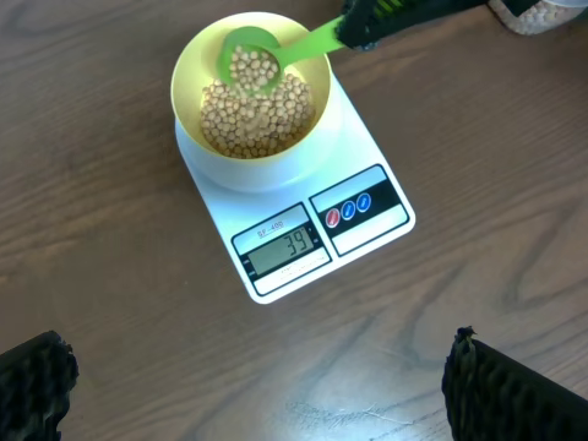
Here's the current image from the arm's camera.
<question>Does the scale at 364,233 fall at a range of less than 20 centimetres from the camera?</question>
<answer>No</answer>
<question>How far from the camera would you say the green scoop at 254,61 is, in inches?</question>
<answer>10.6 inches</answer>
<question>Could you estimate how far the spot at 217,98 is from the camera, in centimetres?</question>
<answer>32.2 centimetres</answer>
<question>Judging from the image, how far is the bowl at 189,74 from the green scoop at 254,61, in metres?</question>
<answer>0.066 metres</answer>
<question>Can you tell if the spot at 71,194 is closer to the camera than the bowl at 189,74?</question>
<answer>No</answer>
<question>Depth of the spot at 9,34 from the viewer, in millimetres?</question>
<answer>394 millimetres</answer>
